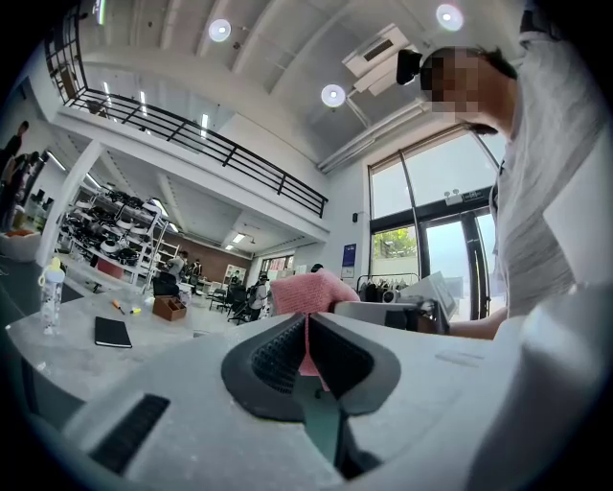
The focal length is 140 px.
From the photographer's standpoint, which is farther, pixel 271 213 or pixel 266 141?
pixel 266 141

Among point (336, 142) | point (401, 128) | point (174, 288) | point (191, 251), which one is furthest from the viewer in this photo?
point (191, 251)

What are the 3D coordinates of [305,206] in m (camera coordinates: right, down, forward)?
(-0.042, -0.912, 3.666)

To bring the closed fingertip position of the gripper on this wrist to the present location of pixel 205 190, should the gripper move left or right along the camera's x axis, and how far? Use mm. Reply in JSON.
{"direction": "left", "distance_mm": 1810}

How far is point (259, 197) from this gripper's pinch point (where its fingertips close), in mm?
2877

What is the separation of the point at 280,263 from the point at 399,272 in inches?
168.03

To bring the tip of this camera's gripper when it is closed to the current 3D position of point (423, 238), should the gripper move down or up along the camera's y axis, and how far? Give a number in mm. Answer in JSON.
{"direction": "up", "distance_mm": 115}

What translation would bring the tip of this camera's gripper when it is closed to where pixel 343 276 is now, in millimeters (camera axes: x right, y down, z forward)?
(722, 640, 2672)

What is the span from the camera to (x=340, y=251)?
3.08 m

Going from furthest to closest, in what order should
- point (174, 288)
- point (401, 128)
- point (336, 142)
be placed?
point (336, 142) > point (401, 128) > point (174, 288)

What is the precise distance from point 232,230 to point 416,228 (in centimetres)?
491.2

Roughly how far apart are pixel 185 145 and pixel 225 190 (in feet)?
5.05

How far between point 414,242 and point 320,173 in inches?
135.09

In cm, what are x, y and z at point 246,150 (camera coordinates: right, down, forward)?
(-134.3, -205.7, 278.2)

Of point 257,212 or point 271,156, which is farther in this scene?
point 271,156

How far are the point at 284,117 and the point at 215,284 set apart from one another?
6444 millimetres

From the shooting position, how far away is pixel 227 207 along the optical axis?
3.25 m

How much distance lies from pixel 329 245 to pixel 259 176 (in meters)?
2.27

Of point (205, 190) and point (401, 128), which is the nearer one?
point (205, 190)

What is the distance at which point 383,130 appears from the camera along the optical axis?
2677mm

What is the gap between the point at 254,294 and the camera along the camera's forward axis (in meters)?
3.41

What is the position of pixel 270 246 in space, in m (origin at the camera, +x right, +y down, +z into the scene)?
(-1.493, 0.208, 5.859)

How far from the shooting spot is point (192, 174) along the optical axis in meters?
1.96

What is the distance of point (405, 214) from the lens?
239.2cm

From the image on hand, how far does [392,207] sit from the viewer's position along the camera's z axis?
277.3 cm

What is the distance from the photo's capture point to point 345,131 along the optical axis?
140.62 inches

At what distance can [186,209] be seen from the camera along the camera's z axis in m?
3.60
